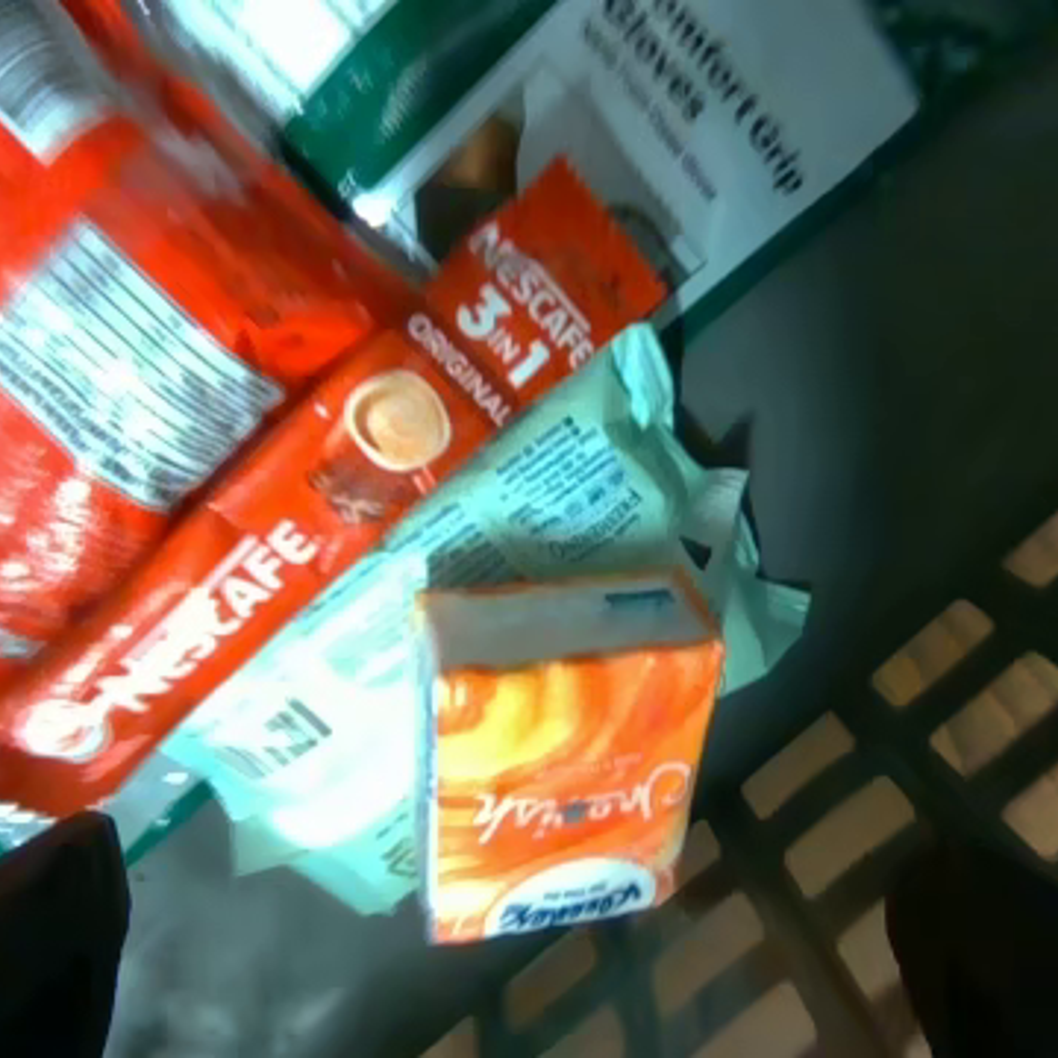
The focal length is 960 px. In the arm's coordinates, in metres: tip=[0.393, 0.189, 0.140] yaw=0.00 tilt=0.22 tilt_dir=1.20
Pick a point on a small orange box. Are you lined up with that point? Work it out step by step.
Small orange box: at (577, 662)
Going straight down, the gripper lands at: (465, 631)
Gap right in the image ≈ 0.018 m
Gap up in the image ≈ -0.004 m
Image right, in the arm's axes = (cos(yaw), sin(yaw)) = (cos(0.00), sin(0.00)) = (1.000, 0.000)
Image up, in the arm's axes = (-sin(yaw), cos(yaw)) = (0.000, 1.000)
Move = gap right × image right + gap up × image up = 0.018 × (1.000, 0.000) + (-0.004) × (0.000, 1.000) = (0.018, -0.004) m
New position = tip + move = (0.393, 0.189) + (0.018, -0.004) = (0.411, 0.185) m
Length of the move = √(0.018² + (-0.004)²) = 0.018 m
Lined up (within 0.02 m)? 0.018 < 0.02, so yes
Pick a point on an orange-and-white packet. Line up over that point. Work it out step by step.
Orange-and-white packet: at (545, 283)
Going straight down, the gripper lands at: (465, 631)
Gap right in the image ≈ 0.014 m
Gap up in the image ≈ 0.057 m
Image right, in the arm's axes = (cos(yaw), sin(yaw)) = (cos(0.00), sin(0.00)) = (1.000, 0.000)
Image up, in the arm's axes = (-sin(yaw), cos(yaw)) = (0.000, 1.000)
Move = gap right × image right + gap up × image up = 0.014 × (1.000, 0.000) + 0.057 × (0.000, 1.000) = (0.014, 0.057) m
New position = tip + move = (0.393, 0.189) + (0.014, 0.057) = (0.407, 0.246) m
Length of the move = √(0.014² + 0.057²) = 0.059 m
Lined up before the move (within 0.02 m)? 0.059 ≥ 0.02, so no
